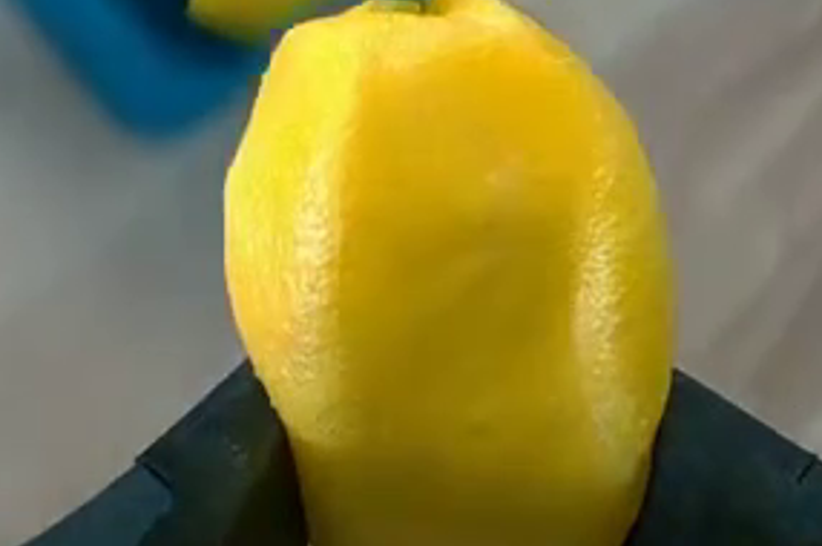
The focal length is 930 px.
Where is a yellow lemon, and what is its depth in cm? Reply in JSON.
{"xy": [446, 283], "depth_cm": 7.7}
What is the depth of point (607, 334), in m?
0.079
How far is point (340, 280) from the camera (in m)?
0.078
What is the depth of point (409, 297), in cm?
7.7
